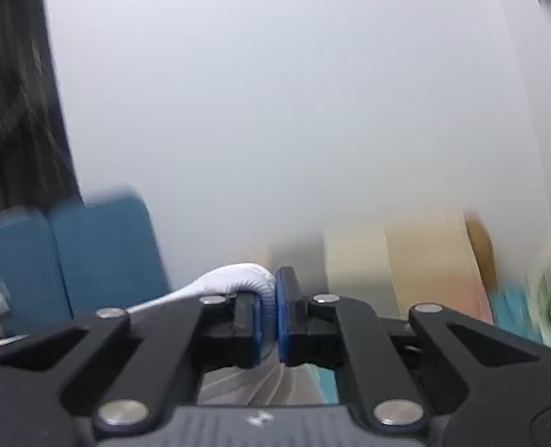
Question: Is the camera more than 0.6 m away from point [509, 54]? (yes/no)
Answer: yes

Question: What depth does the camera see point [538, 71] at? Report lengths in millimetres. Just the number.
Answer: 1220

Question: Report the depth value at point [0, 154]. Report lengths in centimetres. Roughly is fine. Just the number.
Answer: 178

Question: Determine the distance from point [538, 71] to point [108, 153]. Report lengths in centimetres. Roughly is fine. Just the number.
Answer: 147

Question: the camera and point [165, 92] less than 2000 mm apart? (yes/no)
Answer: yes

